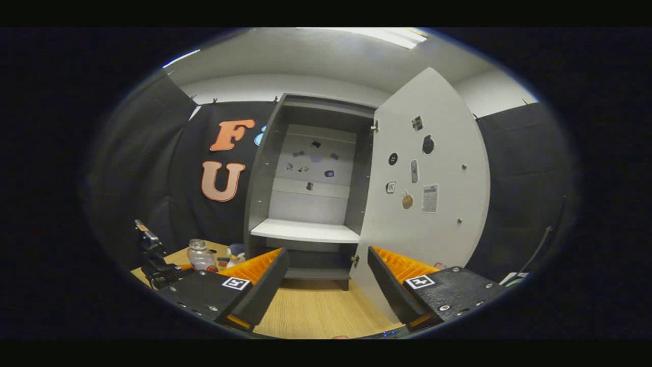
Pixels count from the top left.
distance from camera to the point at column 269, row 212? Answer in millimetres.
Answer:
~312 millimetres.
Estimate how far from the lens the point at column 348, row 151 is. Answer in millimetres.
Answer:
~317 millimetres.
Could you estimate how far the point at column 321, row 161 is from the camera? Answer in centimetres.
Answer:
~31.3 centimetres.
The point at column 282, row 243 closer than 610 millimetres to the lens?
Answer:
Yes.
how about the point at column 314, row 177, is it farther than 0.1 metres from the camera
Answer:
Yes.
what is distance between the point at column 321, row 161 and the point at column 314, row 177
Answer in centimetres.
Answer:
~3.6 centimetres.
